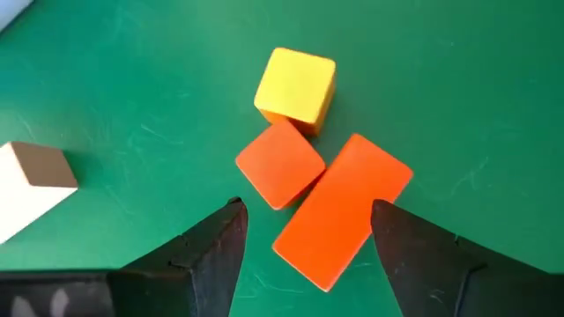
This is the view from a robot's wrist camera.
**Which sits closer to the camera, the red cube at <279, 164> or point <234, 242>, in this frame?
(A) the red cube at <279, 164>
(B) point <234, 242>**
(B)

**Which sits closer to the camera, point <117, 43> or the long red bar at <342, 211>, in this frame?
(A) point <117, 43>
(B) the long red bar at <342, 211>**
(B)

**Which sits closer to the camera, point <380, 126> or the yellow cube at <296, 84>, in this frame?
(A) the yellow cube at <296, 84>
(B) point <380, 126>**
(A)

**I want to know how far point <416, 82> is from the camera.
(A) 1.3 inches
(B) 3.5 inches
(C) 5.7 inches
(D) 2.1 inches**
(C)

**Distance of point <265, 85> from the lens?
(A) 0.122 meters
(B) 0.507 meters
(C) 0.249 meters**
(A)

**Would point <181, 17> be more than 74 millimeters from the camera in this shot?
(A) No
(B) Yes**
(B)

